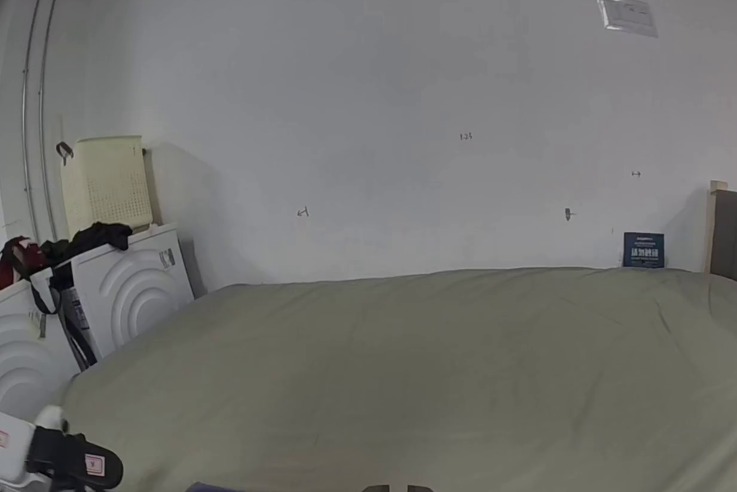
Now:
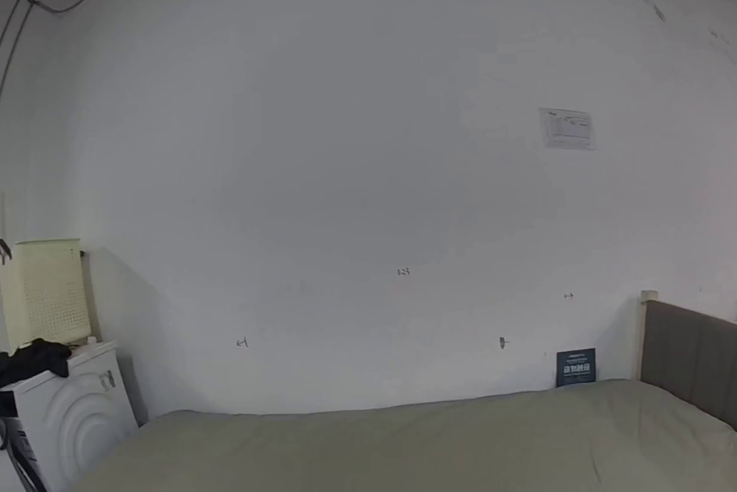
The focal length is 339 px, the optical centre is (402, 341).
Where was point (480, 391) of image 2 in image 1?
[543, 265]
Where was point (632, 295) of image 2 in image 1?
[701, 185]
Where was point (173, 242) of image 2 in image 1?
[234, 124]
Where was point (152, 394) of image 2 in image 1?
[211, 273]
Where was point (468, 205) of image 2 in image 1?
[529, 76]
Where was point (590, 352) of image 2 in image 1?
[659, 238]
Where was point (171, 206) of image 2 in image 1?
[232, 92]
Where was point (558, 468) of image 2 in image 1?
[625, 318]
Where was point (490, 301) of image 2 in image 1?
[555, 171]
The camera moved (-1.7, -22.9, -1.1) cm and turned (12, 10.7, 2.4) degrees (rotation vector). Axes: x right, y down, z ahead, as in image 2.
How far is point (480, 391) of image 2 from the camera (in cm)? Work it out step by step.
Same point in image 1: (543, 265)
Lens distortion: too large to triangulate
Estimated depth ≈ 125.9 cm
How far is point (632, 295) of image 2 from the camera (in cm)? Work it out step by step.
Same point in image 1: (701, 185)
Lens distortion: too large to triangulate
Estimated depth ≈ 116.7 cm
